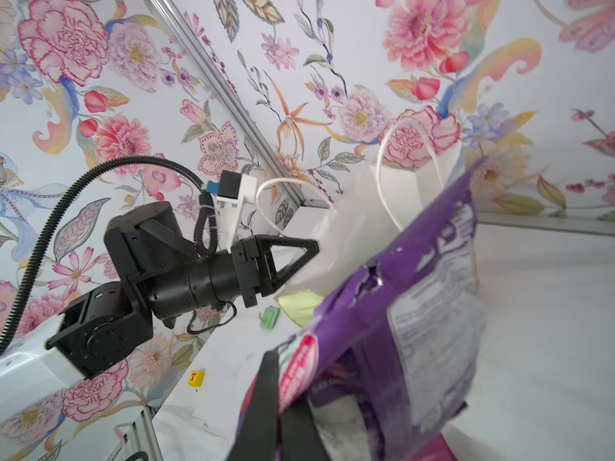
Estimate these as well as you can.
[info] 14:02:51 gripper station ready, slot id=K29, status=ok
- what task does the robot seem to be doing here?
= it looks like it's moving items on the table into or out of a bag.
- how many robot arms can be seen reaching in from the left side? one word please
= one
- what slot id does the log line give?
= the slot id in the log is K29.
- What's the z-distance of the spot at (195, 376) from the camera? In millimeters, please. Just the number.
= 629
- Please tell me the depth of the spot at (246, 74) as seen from the camera. In millimeters, please. Just the number.
= 629
- For this image, is the spot at (58, 445) less than 1100 millimeters away from the camera? Reply YES or NO.
= YES.
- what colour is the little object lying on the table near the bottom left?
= yellow
